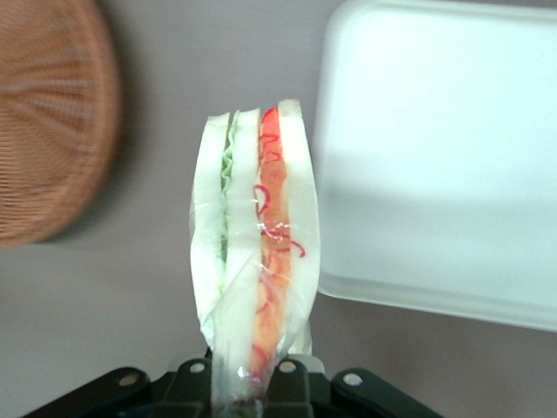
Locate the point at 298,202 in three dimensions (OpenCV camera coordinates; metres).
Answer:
(0.008, -0.002, 0.156)

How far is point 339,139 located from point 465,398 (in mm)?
296

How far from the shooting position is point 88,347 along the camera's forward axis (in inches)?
17.66

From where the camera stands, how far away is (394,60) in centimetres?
32.5

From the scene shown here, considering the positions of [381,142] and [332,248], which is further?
[332,248]

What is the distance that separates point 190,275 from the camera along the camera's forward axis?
0.406 meters

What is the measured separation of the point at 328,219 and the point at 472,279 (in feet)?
0.480

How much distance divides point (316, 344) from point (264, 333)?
0.303 meters

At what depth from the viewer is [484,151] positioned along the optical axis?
33.2 centimetres

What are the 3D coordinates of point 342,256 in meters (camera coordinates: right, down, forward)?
(0.061, 0.045, 0.374)

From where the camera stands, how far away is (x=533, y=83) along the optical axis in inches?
12.36

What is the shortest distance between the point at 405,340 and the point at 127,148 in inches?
13.20

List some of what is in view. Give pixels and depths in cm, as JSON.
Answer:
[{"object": "basket", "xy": [30, 104], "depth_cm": 36.7}, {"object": "tray", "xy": [466, 155], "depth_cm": 33.5}, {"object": "sandwich", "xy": [253, 235], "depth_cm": 14.7}]

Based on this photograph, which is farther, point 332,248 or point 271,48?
point 332,248

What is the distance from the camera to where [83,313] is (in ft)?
1.436

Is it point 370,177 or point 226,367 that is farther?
point 370,177

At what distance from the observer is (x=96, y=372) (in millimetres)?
456

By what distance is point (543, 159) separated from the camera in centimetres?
32.6
